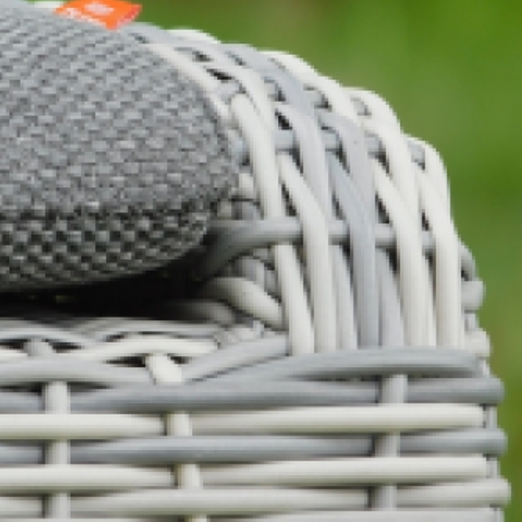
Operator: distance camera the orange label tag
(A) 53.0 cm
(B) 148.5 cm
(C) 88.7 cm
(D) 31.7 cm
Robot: A
